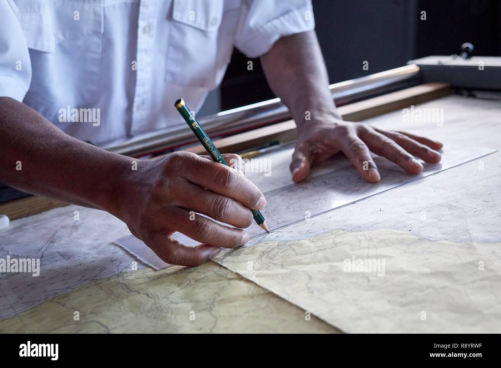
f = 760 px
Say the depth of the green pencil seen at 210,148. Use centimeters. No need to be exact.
69 cm.

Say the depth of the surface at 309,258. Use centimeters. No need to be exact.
65 cm.

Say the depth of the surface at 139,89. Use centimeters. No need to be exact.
103 cm.

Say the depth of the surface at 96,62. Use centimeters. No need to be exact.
98 cm.

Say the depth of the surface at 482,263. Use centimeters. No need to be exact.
62 cm.

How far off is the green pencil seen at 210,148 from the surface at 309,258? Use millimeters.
134 mm.

